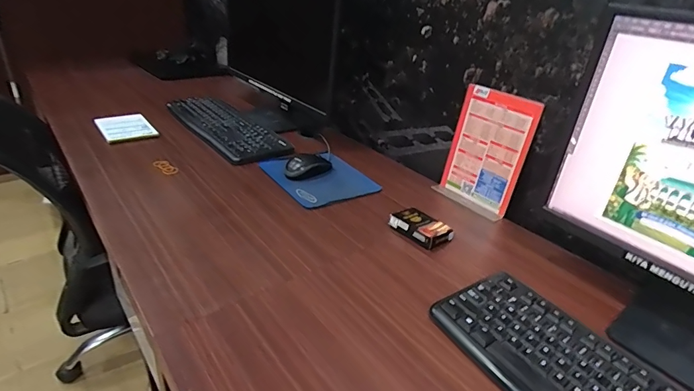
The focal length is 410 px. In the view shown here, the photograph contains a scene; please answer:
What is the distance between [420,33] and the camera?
0.846m

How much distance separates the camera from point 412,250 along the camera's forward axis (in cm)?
63.6

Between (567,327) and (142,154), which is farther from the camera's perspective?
(142,154)

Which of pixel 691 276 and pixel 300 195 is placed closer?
pixel 691 276

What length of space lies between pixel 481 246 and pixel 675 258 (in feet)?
0.850

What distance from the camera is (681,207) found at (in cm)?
47.7

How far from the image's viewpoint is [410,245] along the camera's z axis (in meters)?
0.647

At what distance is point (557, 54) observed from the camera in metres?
0.648

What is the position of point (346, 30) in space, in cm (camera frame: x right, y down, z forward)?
(-0.1, -39.8, 99.7)

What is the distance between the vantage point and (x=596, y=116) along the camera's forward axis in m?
0.532

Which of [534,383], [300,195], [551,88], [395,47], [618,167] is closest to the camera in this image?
[534,383]

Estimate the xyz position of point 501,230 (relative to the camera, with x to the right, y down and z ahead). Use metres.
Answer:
(0.278, 0.064, 0.741)

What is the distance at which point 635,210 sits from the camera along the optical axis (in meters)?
0.516

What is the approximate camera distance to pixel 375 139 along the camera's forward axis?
1027 millimetres

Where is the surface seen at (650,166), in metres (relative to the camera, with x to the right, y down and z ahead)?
(0.363, -0.035, 0.493)

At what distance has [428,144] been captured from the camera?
2.974 ft

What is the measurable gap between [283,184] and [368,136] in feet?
1.027

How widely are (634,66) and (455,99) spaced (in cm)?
35.1

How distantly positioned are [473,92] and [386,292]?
0.437m

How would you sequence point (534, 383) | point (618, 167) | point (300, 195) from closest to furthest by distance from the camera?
point (534, 383) → point (618, 167) → point (300, 195)

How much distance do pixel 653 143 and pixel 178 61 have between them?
154.9 centimetres

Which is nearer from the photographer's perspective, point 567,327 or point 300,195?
point 567,327

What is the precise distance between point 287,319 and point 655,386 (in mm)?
405
